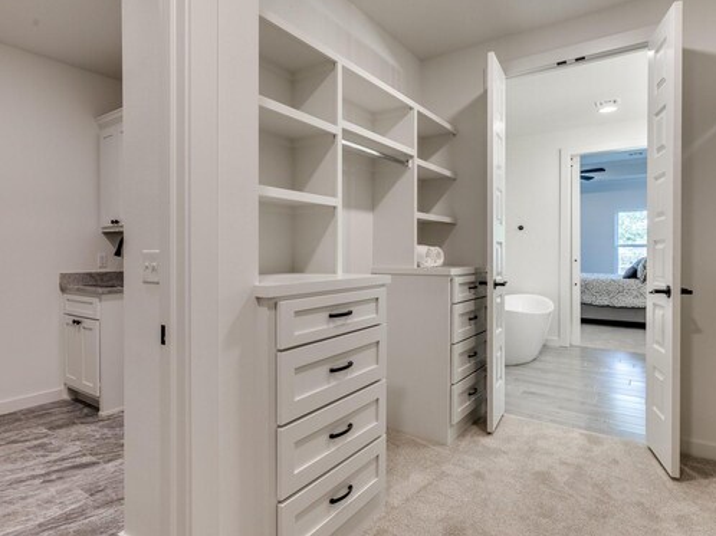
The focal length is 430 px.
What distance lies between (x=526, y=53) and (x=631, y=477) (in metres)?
2.67

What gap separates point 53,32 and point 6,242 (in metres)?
1.50

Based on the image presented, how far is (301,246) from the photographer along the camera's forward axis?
2208 mm

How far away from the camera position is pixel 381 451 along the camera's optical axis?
1.84 metres

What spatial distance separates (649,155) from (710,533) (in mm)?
1906

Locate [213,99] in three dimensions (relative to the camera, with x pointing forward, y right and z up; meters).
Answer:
(1.24, -0.41, 0.48)

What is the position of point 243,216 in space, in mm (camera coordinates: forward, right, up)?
(1350, -352, 162)

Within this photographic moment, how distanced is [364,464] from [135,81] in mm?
1650

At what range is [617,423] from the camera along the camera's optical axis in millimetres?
2759

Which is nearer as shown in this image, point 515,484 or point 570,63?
point 515,484

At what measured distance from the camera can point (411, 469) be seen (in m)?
2.23

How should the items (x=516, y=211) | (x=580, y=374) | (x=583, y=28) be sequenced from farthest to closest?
(x=516, y=211) → (x=580, y=374) → (x=583, y=28)

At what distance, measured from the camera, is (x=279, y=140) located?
84.9 inches

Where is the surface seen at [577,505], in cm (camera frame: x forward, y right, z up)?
(187, 98, -105)

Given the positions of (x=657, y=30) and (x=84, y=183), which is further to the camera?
(x=84, y=183)

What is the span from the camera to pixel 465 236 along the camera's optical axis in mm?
3140

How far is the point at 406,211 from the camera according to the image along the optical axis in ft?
8.88

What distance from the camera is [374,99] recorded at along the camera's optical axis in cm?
260

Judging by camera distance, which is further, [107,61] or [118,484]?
[107,61]

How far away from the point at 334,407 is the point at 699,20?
2882 mm

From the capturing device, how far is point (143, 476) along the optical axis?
1.54 metres

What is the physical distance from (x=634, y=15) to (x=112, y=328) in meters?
4.03

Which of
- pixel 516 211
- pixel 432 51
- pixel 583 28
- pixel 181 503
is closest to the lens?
pixel 181 503
